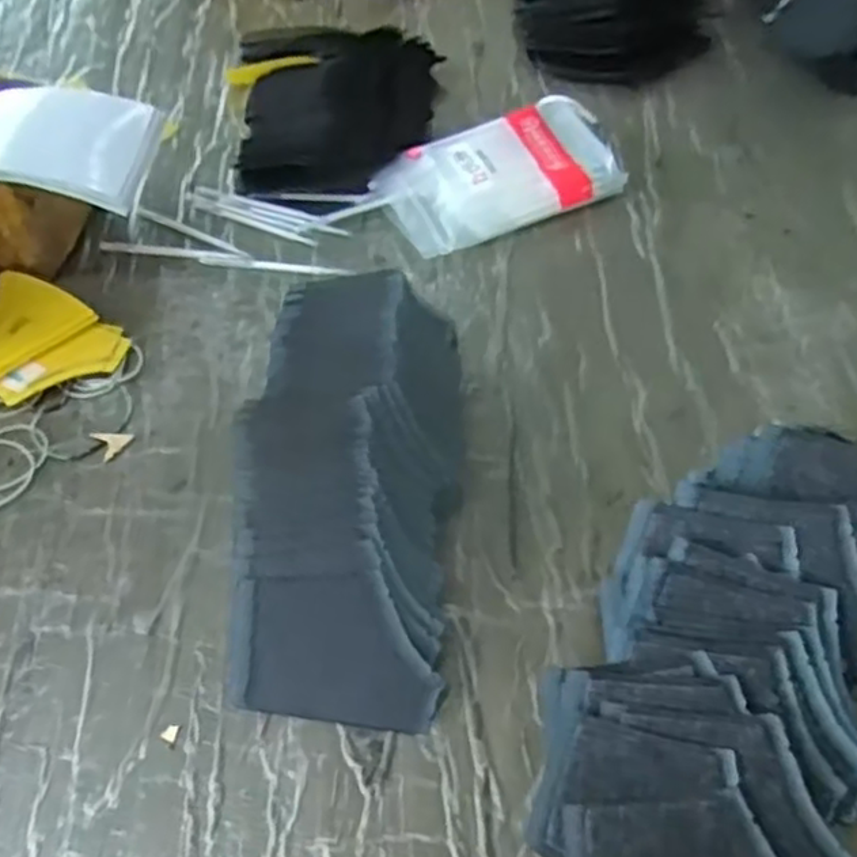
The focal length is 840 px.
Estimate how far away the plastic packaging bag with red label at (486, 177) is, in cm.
62.0
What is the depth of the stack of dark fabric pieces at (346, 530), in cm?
46.8
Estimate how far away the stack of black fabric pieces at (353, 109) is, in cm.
68.5
